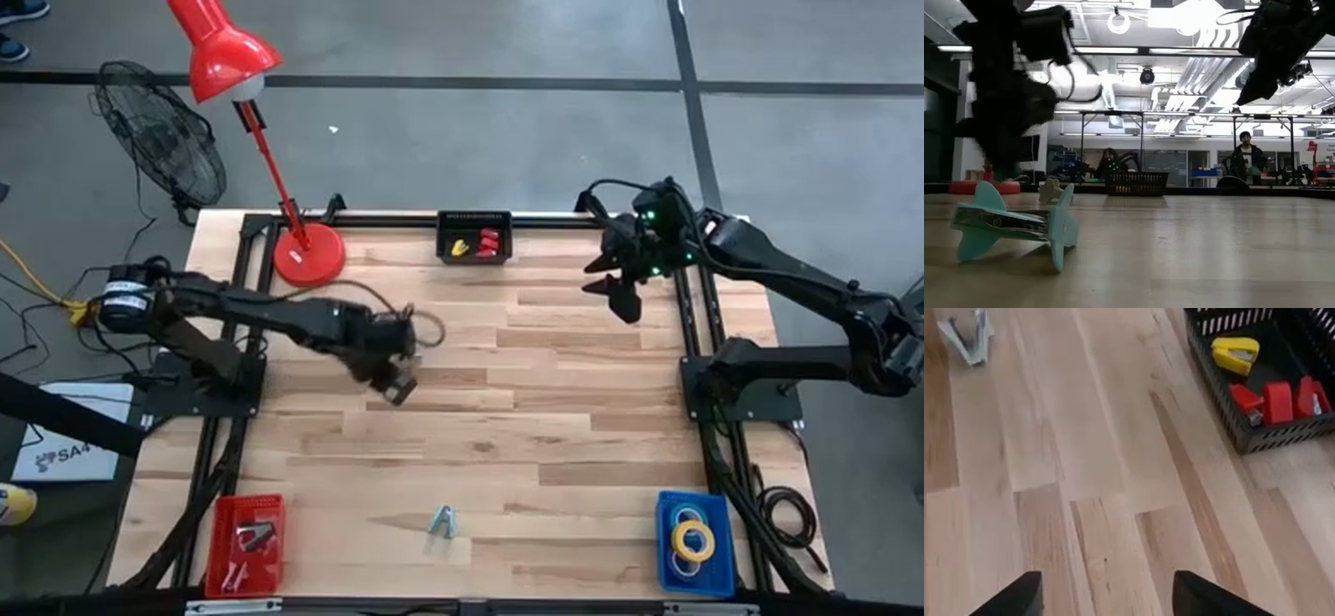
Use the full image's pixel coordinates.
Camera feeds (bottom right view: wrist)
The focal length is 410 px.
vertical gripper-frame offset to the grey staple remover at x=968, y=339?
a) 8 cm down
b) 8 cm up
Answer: b
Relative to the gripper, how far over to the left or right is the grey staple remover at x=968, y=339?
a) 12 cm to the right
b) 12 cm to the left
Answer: b
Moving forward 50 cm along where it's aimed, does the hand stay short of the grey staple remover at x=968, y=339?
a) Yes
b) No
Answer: b
